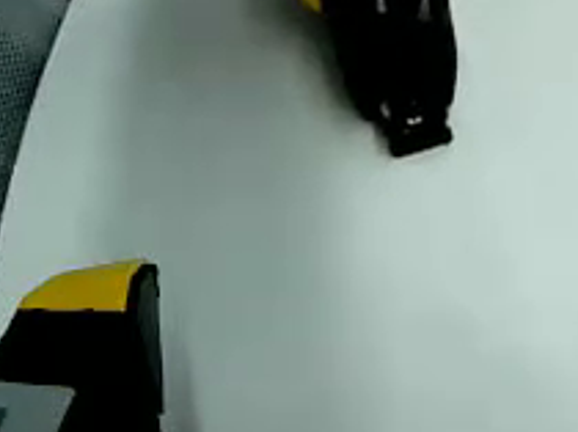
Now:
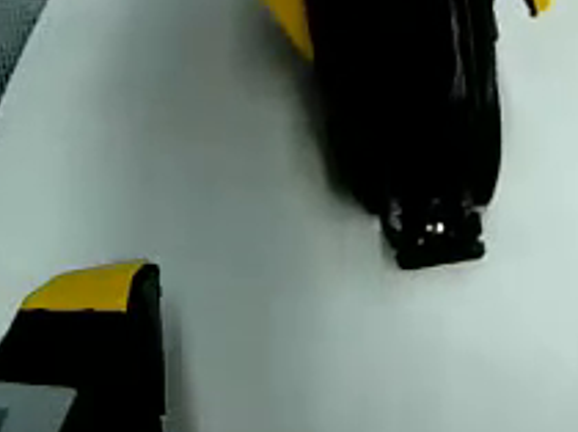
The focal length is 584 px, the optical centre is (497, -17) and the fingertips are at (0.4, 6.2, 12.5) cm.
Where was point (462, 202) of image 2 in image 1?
[435, 101]
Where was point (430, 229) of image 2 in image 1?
[412, 122]
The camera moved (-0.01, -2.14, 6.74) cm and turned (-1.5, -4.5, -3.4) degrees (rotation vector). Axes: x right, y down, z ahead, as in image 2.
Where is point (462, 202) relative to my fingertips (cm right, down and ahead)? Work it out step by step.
Match in image 1: (435, 101)
Lens distortion: small
Without the rotation = (435, 101) rotated by (1.5, 4.5, 3.4) degrees = (475, 82)
Shift in y = 82 - 202 = -120 px
Pixels from centre = 82 - (-17) = 99 px
Depth = (focal length · move down - pixels from centre · move ahead) / shift = (584 · (-2.14) - 99 · 6.74) / (-120) = (-1249.76 - 667.26) / (-120) = -1917.02 / (-120) = 16.0 cm
Right of the camera ≈ -1.0 cm
Down from the camera ≈ 6.3 cm
From the fingertips = (right, down, depth) - fingertips = (-1.0, 6.3, 16.0) - (0.4, 6.2, 12.5) = (-1.4, 0.1, 3.5) cm
Would closing now pinch that exact spot? no
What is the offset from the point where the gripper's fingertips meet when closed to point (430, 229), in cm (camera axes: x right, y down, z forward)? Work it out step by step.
Match in image 1: (412, 122)
Lens distortion: too large to triangulate
Depth by eye ≈ 14.9 cm
Right of the camera ≈ -1.8 cm
Down from the camera ≈ 6.7 cm
From the fingertips = (right, down, depth) - fingertips = (-1.8, 6.7, 14.9) - (0.4, 6.2, 12.5) = (-2.2, 0.5, 2.4) cm
Would closing now pinch that exact spot? no
